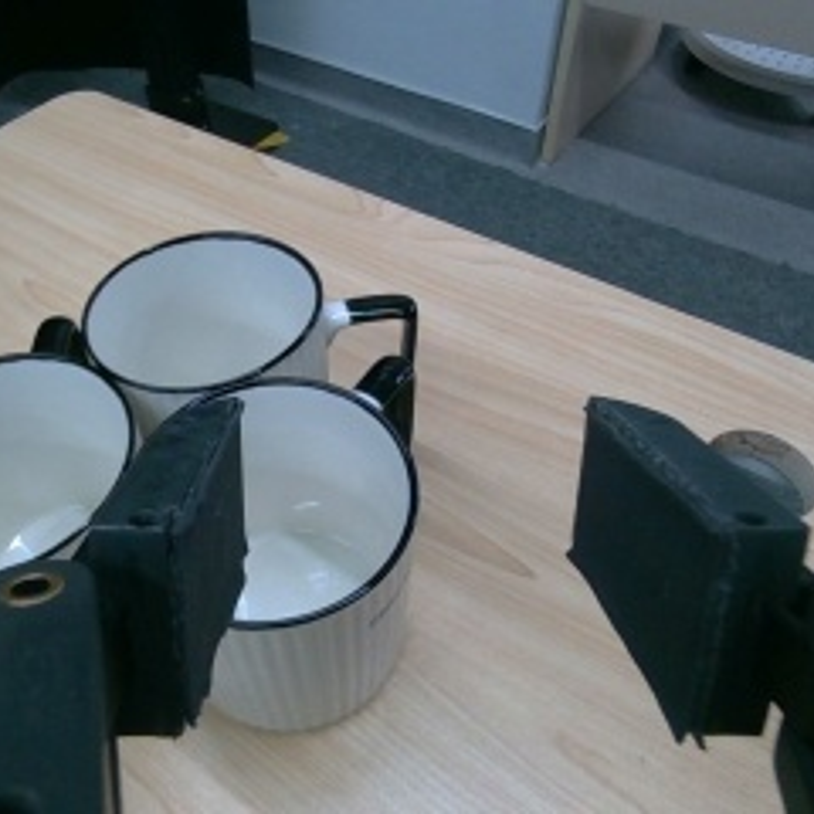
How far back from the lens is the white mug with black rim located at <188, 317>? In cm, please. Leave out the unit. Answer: 30.8
